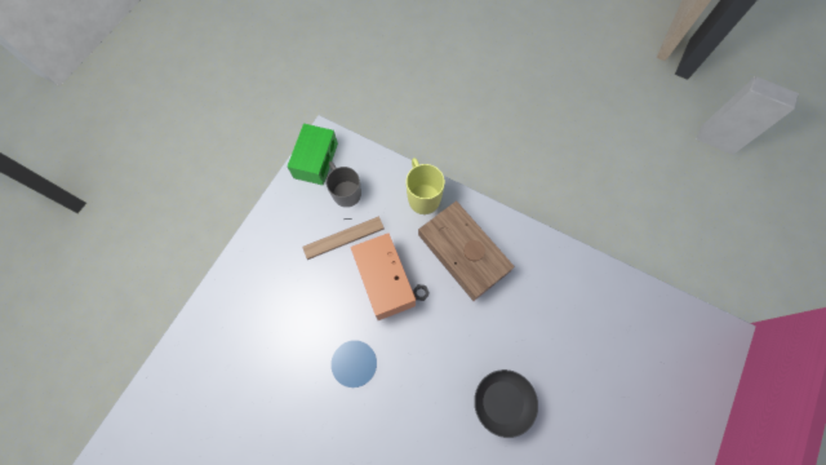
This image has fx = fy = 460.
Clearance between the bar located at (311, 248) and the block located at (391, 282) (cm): 3.3
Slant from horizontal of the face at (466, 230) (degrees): 0
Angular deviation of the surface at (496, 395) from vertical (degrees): 90
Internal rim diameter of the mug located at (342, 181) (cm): 7.2
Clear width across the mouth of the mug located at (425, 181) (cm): 7.9
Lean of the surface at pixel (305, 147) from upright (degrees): 90
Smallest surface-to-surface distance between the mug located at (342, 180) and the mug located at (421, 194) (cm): 10.5
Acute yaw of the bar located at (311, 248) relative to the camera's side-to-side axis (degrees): 23
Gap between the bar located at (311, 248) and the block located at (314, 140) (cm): 12.9
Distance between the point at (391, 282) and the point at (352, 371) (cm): 20.3
